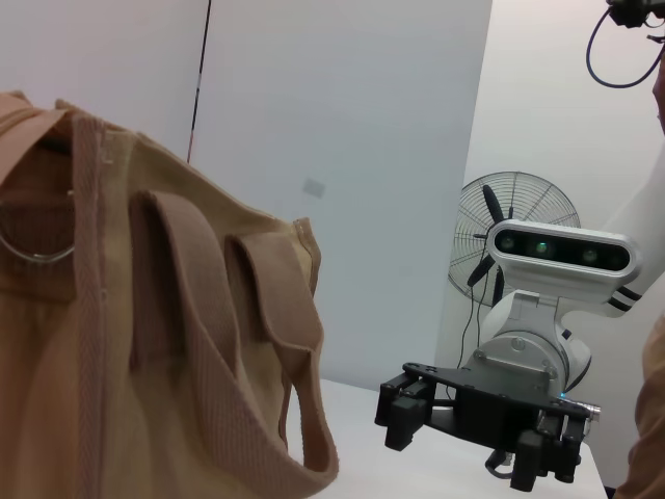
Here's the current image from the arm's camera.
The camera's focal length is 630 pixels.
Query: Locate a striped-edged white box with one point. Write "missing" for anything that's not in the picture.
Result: missing
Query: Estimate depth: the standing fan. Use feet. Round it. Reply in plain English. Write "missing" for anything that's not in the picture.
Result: I'd estimate 8 ft.
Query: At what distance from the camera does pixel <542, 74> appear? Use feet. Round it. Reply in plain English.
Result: It's roughly 8 ft from the lens.
